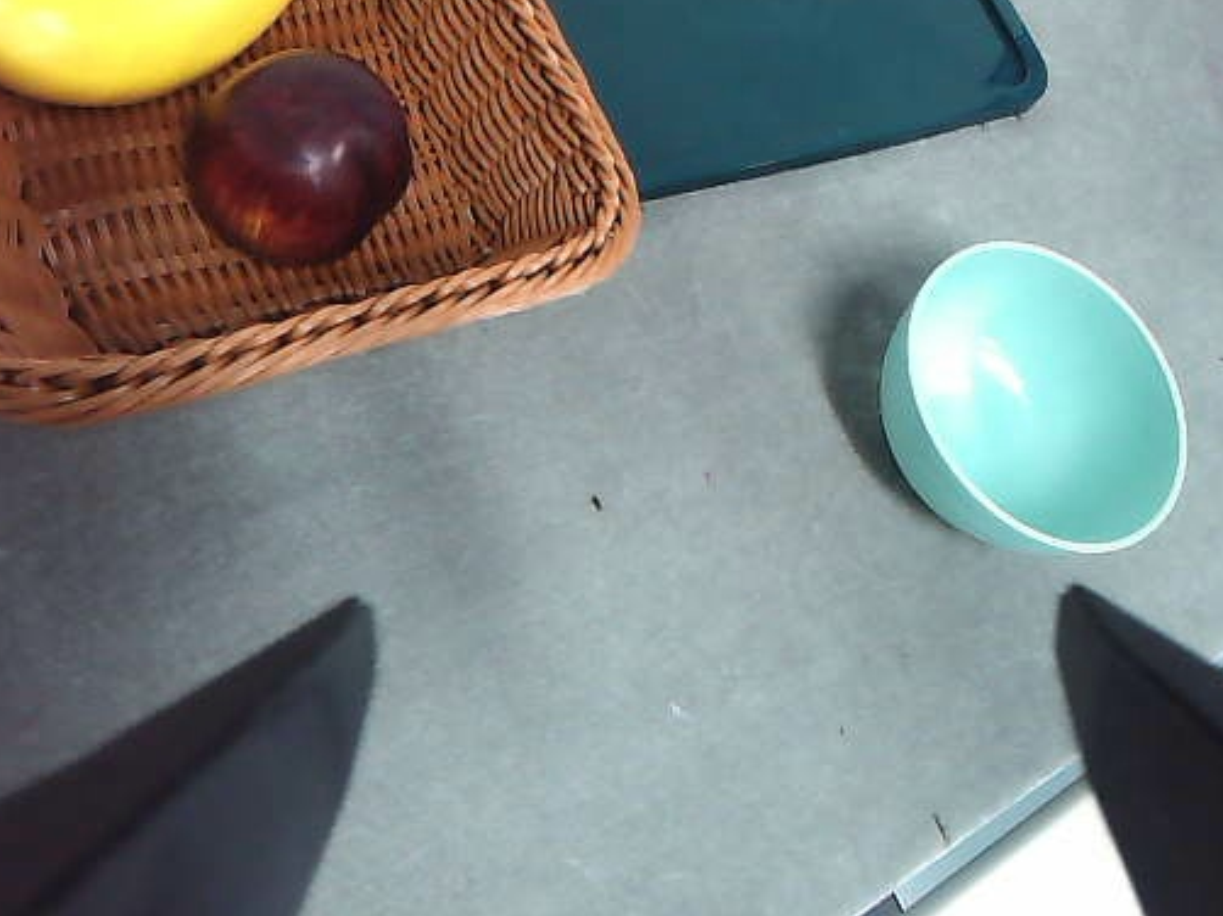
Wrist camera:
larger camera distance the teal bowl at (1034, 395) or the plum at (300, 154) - The teal bowl.
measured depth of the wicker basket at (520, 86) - 37.2 centimeters.
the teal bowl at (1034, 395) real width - 11.8 centimeters.
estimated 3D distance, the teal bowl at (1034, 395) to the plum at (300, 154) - 29.6 centimeters.
